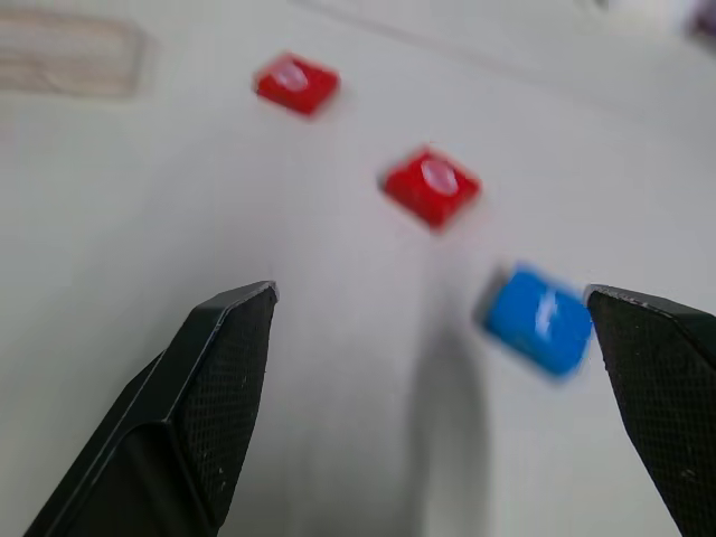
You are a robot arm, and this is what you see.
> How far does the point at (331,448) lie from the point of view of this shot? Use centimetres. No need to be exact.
Somewhere near 11 centimetres.
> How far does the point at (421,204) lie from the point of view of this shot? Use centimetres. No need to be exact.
Somewhere near 18 centimetres.
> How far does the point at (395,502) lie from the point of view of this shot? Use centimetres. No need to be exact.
Somewhere near 11 centimetres.
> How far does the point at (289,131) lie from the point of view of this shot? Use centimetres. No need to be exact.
Somewhere near 19 centimetres.
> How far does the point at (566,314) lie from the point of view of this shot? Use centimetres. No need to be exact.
Somewhere near 15 centimetres.
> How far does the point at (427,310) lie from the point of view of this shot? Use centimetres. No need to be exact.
Somewhere near 15 centimetres.
